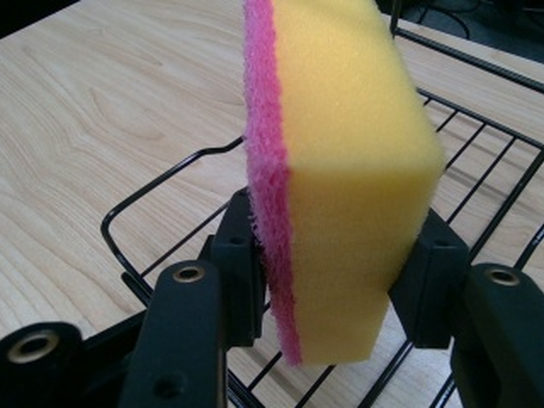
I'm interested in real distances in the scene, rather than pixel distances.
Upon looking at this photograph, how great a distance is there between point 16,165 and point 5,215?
0.045m

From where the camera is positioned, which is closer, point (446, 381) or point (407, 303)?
point (407, 303)

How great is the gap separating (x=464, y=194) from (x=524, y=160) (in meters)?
0.051

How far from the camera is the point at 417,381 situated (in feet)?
0.531

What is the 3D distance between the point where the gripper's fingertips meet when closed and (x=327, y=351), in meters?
0.038

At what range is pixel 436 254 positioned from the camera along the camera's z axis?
0.233 ft

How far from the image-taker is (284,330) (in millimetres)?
96

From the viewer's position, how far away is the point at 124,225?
23.3cm

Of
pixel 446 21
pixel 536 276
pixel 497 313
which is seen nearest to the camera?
pixel 497 313

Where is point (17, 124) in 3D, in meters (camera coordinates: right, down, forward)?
(-0.201, -0.063, 0.303)

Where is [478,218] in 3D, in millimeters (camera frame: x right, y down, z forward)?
(120, 8, 206)

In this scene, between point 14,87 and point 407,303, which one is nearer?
point 407,303

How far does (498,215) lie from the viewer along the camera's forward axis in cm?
20.2

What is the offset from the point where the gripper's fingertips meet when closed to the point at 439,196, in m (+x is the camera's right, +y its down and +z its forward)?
(0.086, -0.011, 0.107)

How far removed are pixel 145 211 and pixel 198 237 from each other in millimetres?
42

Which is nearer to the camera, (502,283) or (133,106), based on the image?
(502,283)

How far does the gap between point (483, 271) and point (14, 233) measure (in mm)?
263

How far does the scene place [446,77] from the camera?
28.2cm

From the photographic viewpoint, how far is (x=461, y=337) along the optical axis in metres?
0.070

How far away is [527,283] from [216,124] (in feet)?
0.789

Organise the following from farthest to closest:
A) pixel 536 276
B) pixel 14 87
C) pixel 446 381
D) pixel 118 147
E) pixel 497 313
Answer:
pixel 14 87 > pixel 118 147 > pixel 536 276 > pixel 446 381 > pixel 497 313

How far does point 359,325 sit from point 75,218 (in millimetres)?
208

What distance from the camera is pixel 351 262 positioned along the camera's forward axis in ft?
0.244

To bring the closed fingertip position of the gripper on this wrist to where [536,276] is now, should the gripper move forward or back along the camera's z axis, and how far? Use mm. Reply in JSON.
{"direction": "forward", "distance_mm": 71}

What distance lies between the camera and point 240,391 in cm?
12.0

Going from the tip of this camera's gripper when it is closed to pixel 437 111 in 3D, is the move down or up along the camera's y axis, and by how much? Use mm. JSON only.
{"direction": "up", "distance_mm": 74}

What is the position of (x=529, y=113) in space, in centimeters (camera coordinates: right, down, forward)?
(18.4, -6.5, 25.1)
